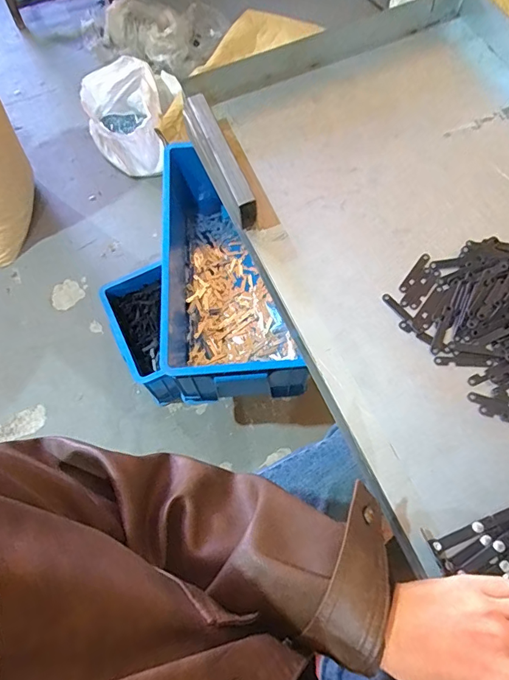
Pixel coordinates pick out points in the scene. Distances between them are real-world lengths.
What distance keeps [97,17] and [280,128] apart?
8.020 feet

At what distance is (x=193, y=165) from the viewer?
1137 millimetres

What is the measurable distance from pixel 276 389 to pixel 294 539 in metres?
0.687

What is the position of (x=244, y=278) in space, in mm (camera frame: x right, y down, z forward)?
(-26, -159, 1159)

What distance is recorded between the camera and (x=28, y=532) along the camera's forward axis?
0.648 feet

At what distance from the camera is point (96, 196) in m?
1.594

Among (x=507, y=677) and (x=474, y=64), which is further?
(x=474, y=64)

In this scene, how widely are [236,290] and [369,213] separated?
68.0cm

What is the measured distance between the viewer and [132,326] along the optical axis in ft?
3.862

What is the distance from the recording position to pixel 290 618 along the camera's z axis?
27.9 centimetres

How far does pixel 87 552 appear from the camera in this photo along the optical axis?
213mm

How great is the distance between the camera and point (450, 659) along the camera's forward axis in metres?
0.263

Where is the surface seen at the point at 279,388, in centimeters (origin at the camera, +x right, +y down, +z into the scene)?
(5.6, 10.8, 99.3)

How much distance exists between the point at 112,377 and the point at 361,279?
3.204ft

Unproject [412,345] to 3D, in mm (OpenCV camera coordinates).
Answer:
(148, 5, 417)

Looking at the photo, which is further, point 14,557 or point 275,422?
point 275,422

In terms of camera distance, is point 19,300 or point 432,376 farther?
point 19,300

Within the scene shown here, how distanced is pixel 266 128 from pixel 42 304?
112.0 centimetres

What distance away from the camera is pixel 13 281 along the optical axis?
1449 millimetres

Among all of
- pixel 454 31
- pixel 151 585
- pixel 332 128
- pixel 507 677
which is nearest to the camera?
pixel 151 585

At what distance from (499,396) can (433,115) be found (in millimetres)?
357

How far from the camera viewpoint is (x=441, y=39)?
0.610m

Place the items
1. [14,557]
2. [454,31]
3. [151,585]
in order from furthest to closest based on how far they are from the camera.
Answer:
1. [454,31]
2. [151,585]
3. [14,557]
